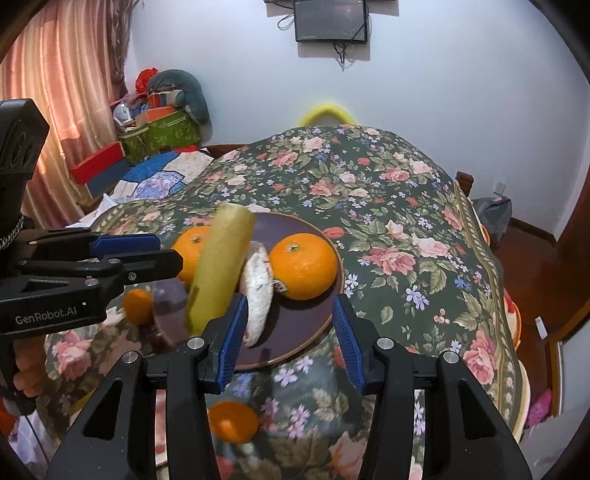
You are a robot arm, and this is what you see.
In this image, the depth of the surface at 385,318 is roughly 7in.
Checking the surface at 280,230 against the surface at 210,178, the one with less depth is the surface at 280,230.
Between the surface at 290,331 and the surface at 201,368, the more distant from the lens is the surface at 290,331.
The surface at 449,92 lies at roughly 32in from the camera.
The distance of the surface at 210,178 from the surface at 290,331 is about 17in.
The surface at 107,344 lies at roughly 6in from the camera.
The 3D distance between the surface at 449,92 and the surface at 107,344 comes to 63in.
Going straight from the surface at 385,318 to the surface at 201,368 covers 7in.
